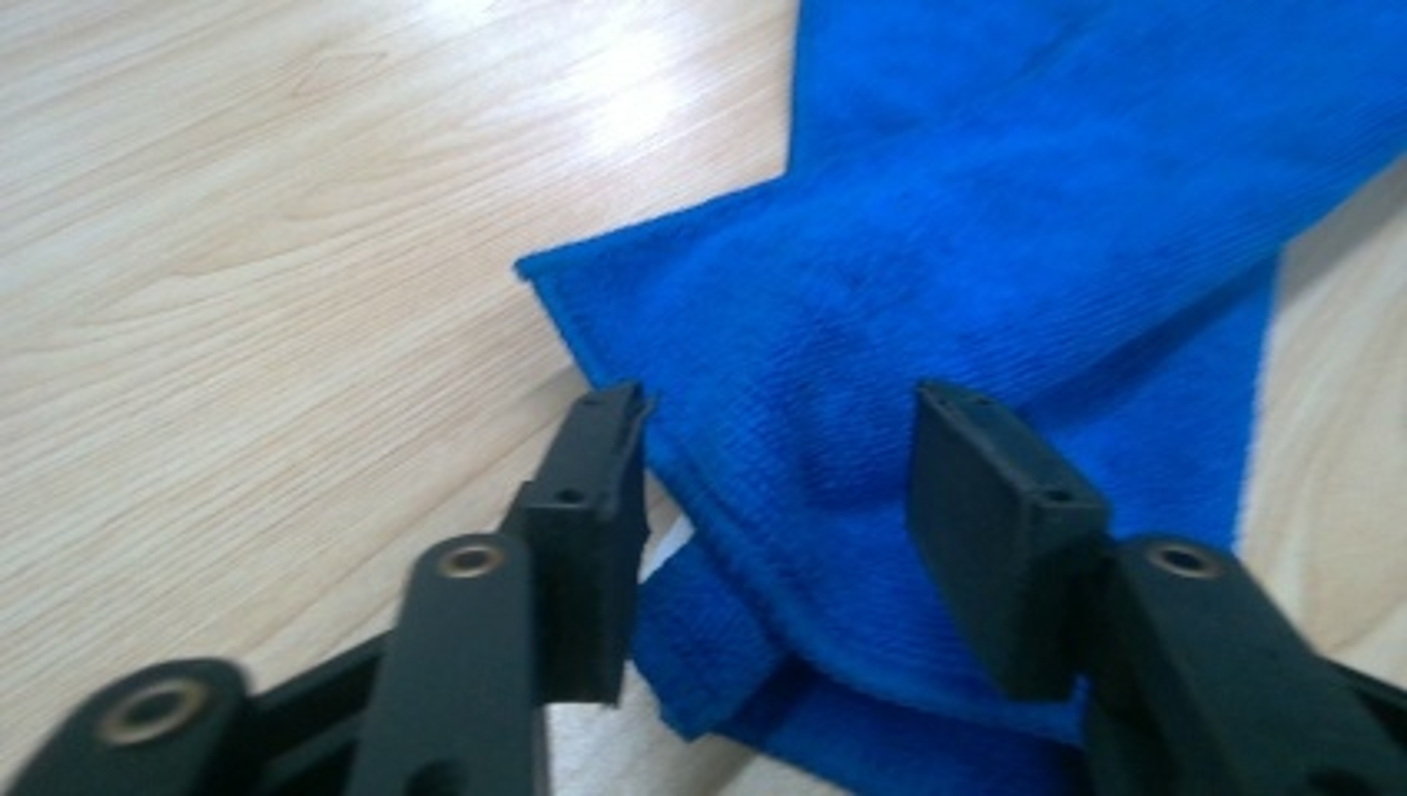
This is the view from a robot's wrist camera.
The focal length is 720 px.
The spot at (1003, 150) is 2.6 centimeters above the work surface.
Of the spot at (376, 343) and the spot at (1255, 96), the spot at (1255, 96) is higher.
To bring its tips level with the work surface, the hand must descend 3.5 centimeters.
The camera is 13.5 centimeters above the work surface.
